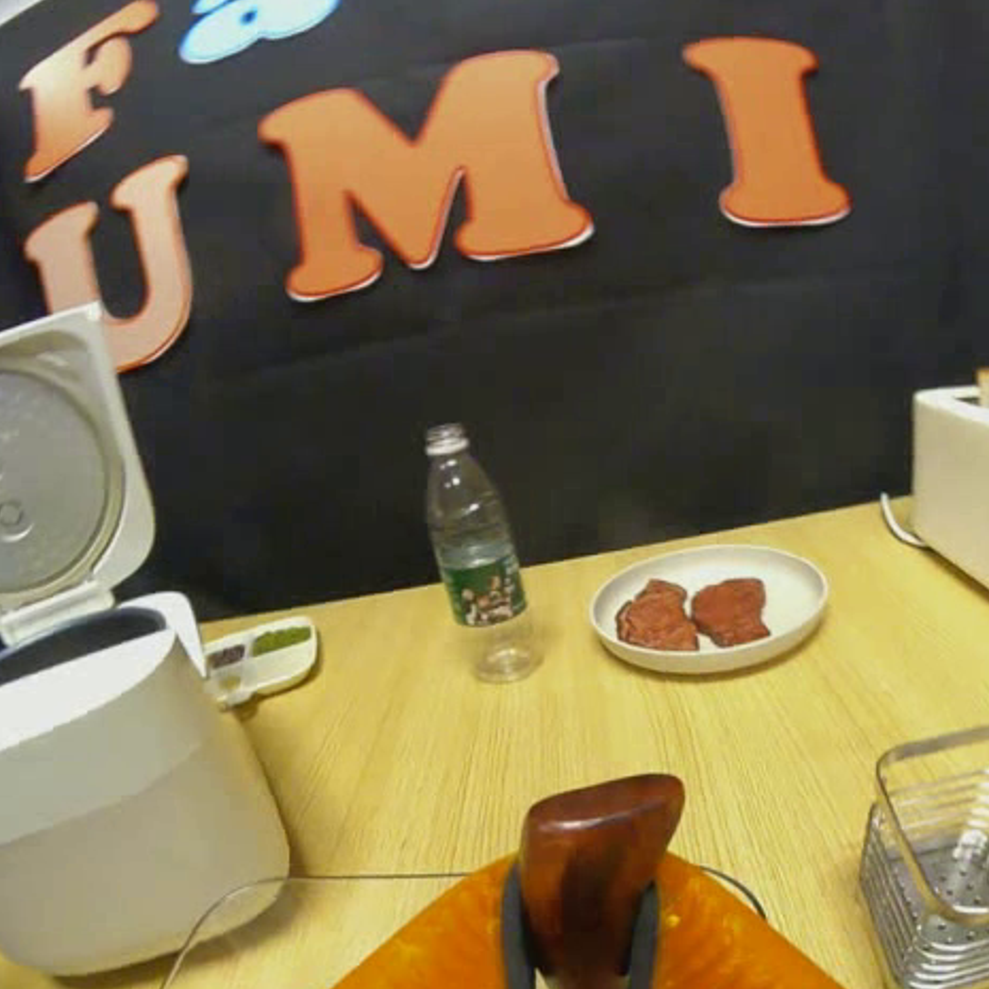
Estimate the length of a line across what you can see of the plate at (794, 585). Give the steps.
Physical size ≈ 20.7 cm
Edge pixels: (590, 609), (822, 609)
Size in the image = 822 - 590 = 232 px
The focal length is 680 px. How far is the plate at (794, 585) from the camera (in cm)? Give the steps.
Depth = focal length · physical size / size in the image = 680 · 20.7 / 232 = 60.7 cm
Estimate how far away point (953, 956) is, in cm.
18.3
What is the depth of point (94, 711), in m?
0.218
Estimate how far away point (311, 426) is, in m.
0.780
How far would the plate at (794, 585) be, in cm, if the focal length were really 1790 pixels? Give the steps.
Depth = focal length · physical size / size in the image = 1790 · 20.7 / 232 = 159.7 cm
